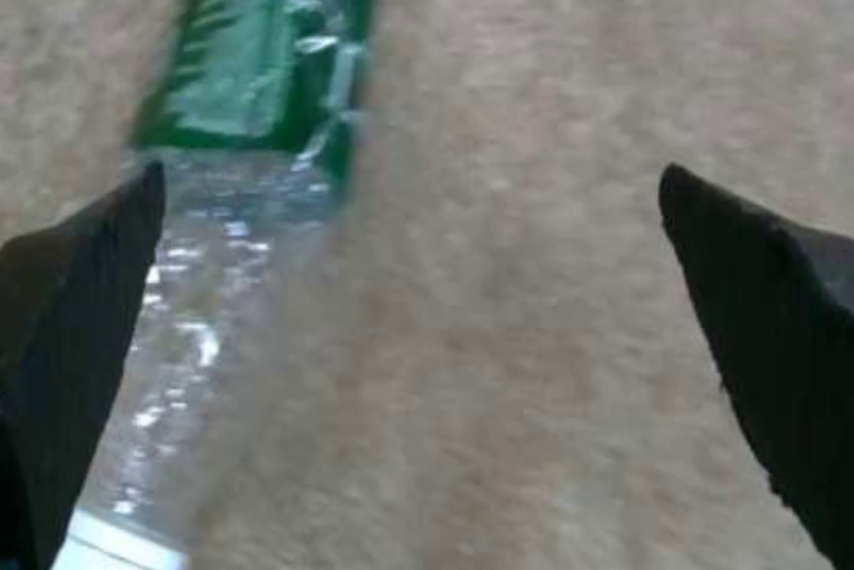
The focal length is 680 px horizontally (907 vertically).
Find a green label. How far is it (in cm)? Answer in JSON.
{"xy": [259, 66], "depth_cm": 20.2}
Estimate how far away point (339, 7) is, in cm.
21.6
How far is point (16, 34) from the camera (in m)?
0.231
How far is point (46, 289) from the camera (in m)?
0.090
